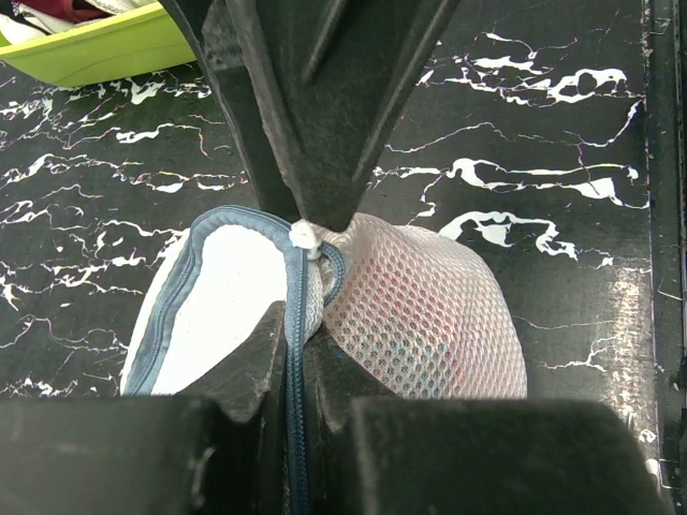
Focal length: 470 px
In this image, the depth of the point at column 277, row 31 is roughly 9.8 cm.
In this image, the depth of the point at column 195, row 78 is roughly 42.6 cm.
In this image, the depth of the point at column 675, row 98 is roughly 29.1 cm.
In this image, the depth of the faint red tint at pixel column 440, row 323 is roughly 17.0 cm.
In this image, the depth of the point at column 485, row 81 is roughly 33.2 cm.
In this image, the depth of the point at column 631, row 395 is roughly 23.9 cm.
